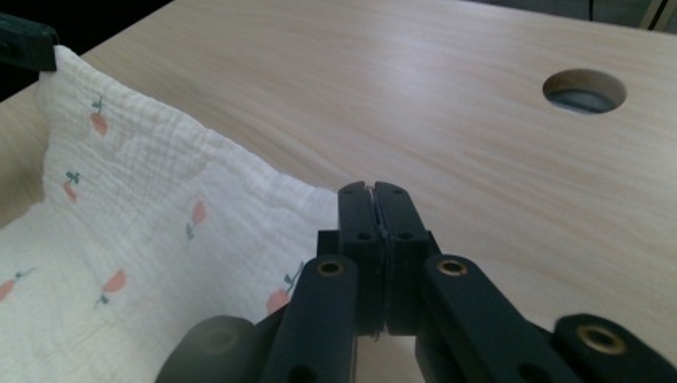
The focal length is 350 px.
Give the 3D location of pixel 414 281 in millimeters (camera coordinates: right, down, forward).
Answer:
(17, 20, 77)

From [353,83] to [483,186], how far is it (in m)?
0.150

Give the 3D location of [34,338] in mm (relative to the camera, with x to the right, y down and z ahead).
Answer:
(-186, 90, 214)

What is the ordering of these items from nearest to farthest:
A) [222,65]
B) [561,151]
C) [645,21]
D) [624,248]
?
[624,248] → [561,151] → [222,65] → [645,21]

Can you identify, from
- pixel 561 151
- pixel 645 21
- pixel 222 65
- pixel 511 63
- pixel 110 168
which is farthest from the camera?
pixel 645 21

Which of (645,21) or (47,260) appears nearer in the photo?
(47,260)

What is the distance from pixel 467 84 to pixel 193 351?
0.894 feet

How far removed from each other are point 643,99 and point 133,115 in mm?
326

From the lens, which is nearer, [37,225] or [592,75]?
[592,75]

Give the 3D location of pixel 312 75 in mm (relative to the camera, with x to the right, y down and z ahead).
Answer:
(-24, -108, 325)

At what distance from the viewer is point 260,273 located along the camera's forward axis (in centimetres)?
18.0

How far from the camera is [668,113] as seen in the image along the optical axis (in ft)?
0.707

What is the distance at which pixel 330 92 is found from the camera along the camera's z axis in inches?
11.93

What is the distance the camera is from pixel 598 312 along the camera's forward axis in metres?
0.159

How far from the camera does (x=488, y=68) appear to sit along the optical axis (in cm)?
27.8

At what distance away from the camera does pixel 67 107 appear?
237mm

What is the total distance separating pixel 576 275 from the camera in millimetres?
171

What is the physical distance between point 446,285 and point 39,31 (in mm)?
282

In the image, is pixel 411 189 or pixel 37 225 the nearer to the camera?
pixel 411 189

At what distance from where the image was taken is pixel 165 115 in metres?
0.209

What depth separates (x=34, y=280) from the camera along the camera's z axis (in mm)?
243

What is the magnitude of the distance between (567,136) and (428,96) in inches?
3.91

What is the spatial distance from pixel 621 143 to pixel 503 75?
96mm
